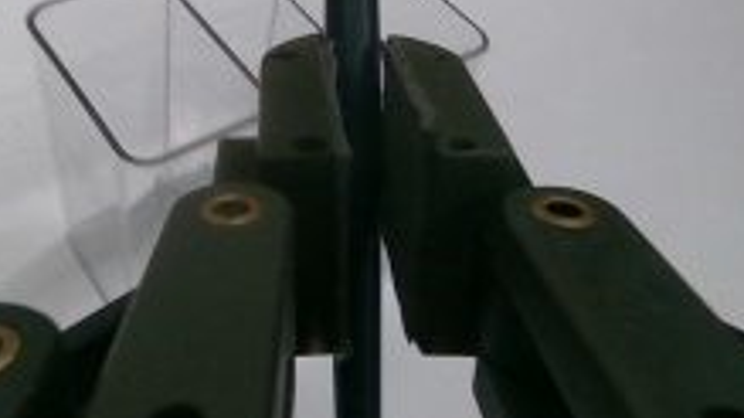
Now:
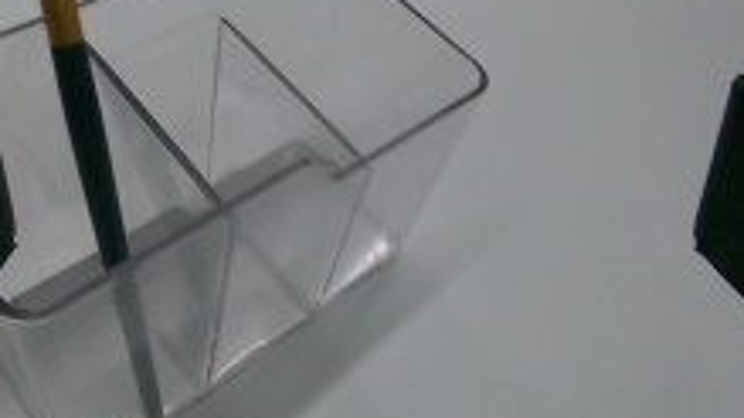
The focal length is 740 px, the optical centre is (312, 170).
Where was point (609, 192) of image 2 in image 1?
[600, 164]
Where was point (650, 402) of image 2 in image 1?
hidden
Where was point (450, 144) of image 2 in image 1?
hidden
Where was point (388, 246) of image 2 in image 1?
hidden
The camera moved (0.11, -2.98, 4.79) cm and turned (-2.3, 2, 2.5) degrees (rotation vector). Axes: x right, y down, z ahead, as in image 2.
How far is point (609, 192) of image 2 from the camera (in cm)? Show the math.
In image 1: (600, 164)
Lens distortion: small
Corrected for the turn = (600, 164) rotated by (2.3, -2, -2.5) degrees = (570, 123)
Parallax in y = 123 - 192 = -69 px
Pixels from centre = 123 - 170 = -47 px
Depth = (focal length × move down - pixels from centre × move ahead) / parallax = (740 × (-2.98) - (-47) × 4.79) / (-69) = (-2205.2 - (-225.13)) / (-69) = -1980.07 / (-69) = 28.7 cm
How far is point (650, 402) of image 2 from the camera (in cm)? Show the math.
In image 1: hidden, so can't triangulate
Depth ≈ 23.6 cm
